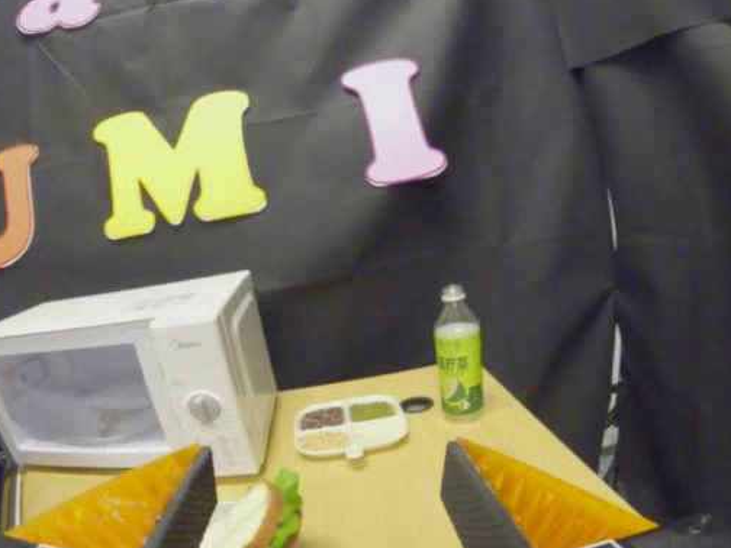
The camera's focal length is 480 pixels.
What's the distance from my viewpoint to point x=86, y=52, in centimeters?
It's about 78.8 cm away.

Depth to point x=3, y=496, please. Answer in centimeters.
42.4 cm.

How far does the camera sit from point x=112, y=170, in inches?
About 33.4 in from the camera.

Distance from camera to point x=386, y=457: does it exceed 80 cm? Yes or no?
No

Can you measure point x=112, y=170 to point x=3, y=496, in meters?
The distance is about 0.744 m.

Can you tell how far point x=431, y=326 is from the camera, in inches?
Around 37.6 in.

